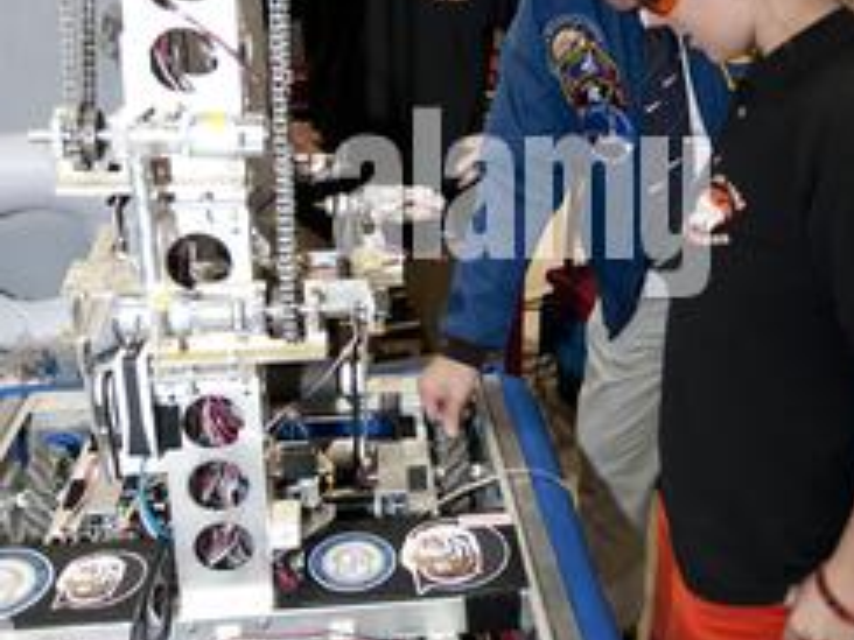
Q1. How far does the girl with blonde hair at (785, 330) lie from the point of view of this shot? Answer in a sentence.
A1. Relative to the camera, the girl with blonde hair at (785, 330) sits at a depth of 1.30 meters.

